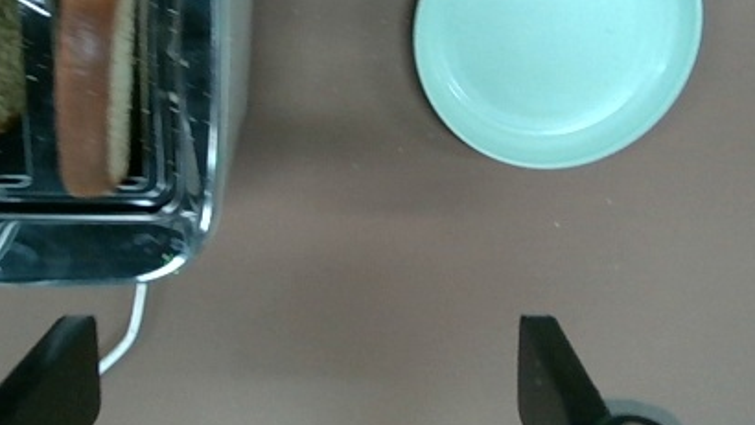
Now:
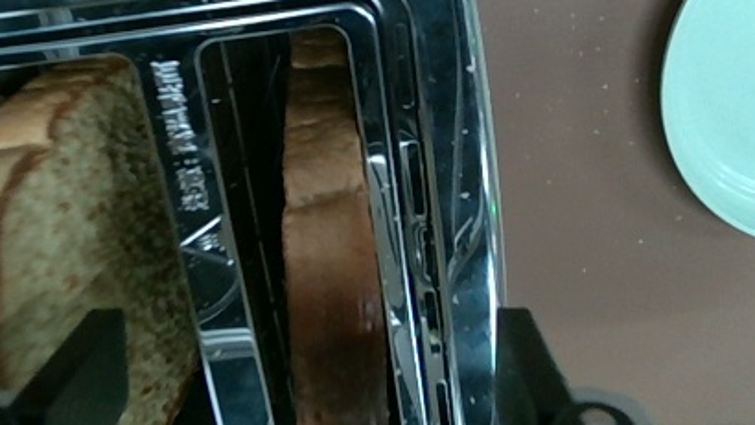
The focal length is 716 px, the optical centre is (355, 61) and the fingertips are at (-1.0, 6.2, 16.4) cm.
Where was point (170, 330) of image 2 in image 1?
[6, 76]
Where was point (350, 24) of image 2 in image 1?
out of view
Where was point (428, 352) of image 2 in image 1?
[168, 107]
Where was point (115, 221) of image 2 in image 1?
out of view
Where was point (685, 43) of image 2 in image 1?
out of view
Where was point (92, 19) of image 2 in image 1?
out of view
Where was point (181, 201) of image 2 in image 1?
out of view
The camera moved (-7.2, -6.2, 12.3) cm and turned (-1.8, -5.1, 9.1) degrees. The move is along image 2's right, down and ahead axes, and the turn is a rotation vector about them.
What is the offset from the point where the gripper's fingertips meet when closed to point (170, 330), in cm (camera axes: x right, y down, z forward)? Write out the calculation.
Match in image 1: (6, 76)
Lens distortion: small
Corrected for the turn = (6, 76) rotated by (1.8, 5.1, -9.1) degrees = (87, 101)
Disparity in y = 101 − 330 = -229 px
Pixels from centre = 101 − 61 = 40 px
Depth = (focal length × move down − pixels from centre × move ahead) ÷ disparity = (716 × (-6.2) − 40 × 12.3) ÷ (-229) = (-4439.2 − 492) ÷ (-229) = -4931.2 ÷ (-229) = 21.5 cm
Right of the camera = (x − centre x) × depth ÷ focal length = (170 − 355) × 21.5 ÷ 716 = -5.6 cm
Down from the camera = (y − centre y) × depth ÷ focal length = (330 − 61) × 21.5 ÷ 716 = 8.1 cm
Offset = (right, down, depth) − fingertips = (-5.6, 8.1, 21.5) − (-1.0, 6.2, 16.4) = (-4.6, 1.9, 5.1) cm
Would the fingertips close on that exact spot? no
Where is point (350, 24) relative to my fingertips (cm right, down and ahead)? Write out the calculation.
Match in image 1: out of view, so can't triangulate
Depth ≈ 16.7 cm
Right of the camera = (x − centre x) × depth ÷ focal length = (350 − 355) × 16.7 ÷ 716 = -0.1 cm
Down from the camera = (y − centre y) × depth ÷ focal length = (24 − 61) × 16.7 ÷ 716 = -0.9 cm
Offset = (right, down, depth) − fingertips = (-0.1, -0.9, 16.7) − (-1.0, 6.2, 16.4) = (0.9, -7.1, 0.3) cm
Would the fingertips close on that exact spot? no
